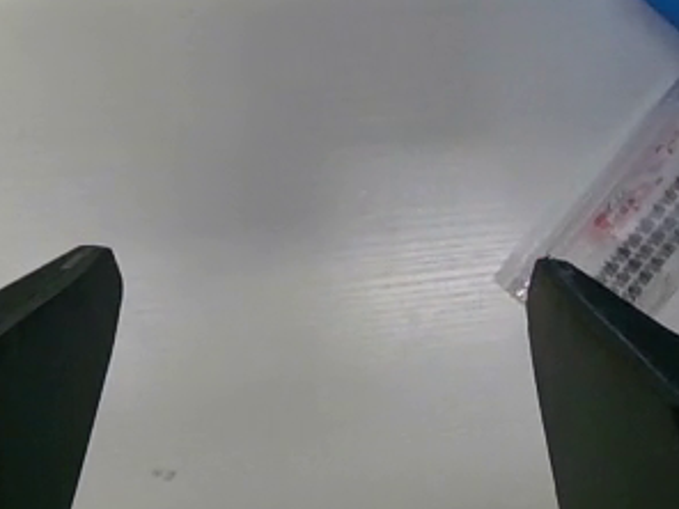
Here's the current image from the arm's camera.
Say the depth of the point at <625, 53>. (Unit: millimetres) 361 millimetres.
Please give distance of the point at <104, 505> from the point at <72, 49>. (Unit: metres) 0.176 metres.
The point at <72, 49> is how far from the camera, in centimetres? 29.7 centimetres.
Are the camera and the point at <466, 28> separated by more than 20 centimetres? Yes.
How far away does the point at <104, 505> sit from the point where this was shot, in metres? 0.358 metres.
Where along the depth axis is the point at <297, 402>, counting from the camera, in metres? 0.369 metres.
